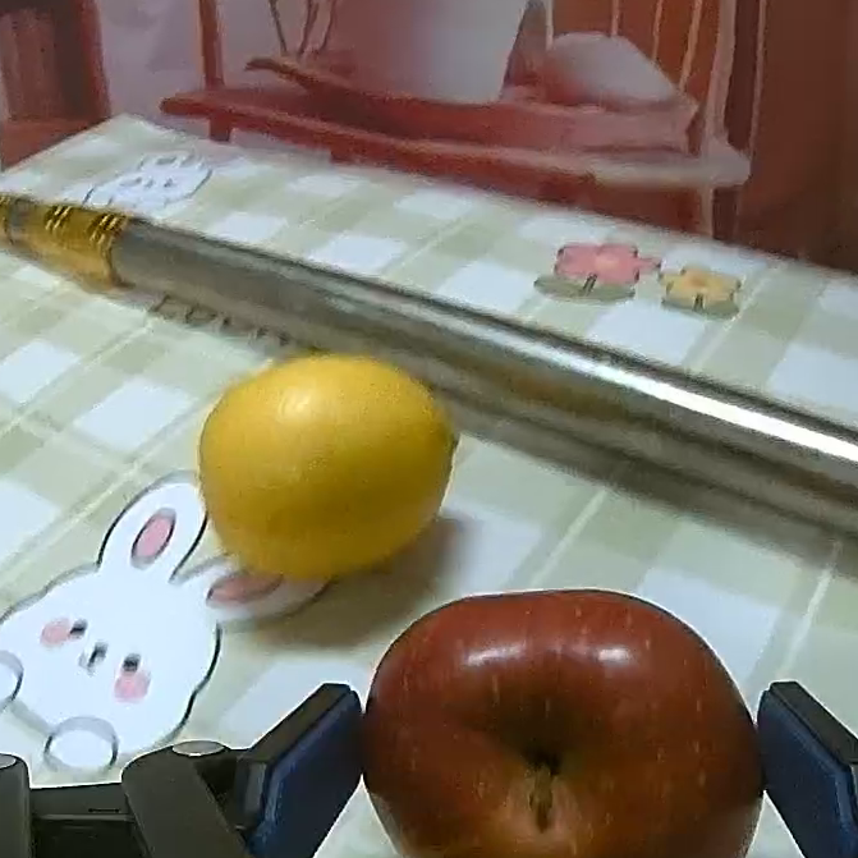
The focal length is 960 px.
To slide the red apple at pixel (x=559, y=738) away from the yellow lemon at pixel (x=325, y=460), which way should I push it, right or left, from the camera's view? Right.
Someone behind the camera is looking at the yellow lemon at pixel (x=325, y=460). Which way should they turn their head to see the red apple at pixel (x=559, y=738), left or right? Right.
